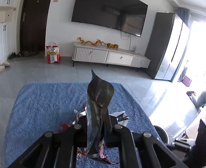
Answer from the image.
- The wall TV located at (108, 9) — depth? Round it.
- About 141 cm.
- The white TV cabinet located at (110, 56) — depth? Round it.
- About 178 cm.
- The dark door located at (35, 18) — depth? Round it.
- About 149 cm.
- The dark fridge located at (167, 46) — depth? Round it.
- About 161 cm.
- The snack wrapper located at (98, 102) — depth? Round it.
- About 9 cm.
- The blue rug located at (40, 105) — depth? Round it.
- About 32 cm.
